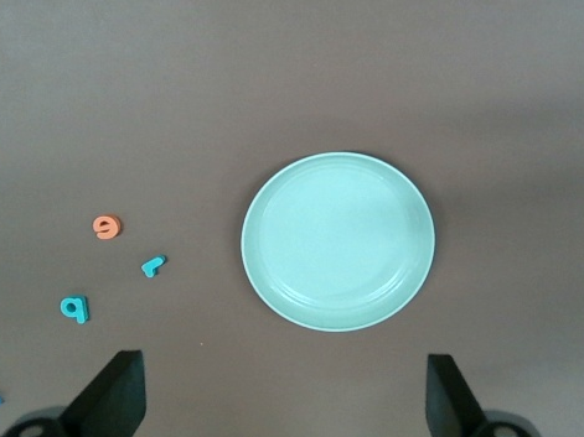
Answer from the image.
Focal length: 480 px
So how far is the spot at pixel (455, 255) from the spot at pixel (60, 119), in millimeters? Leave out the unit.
435
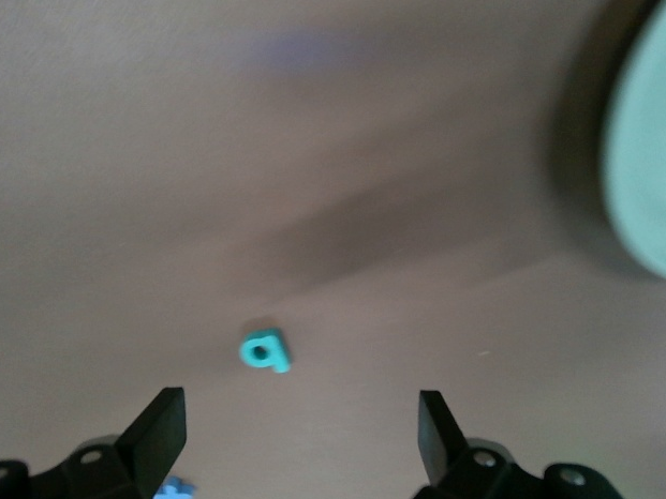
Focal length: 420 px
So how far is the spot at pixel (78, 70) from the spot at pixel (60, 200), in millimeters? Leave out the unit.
68
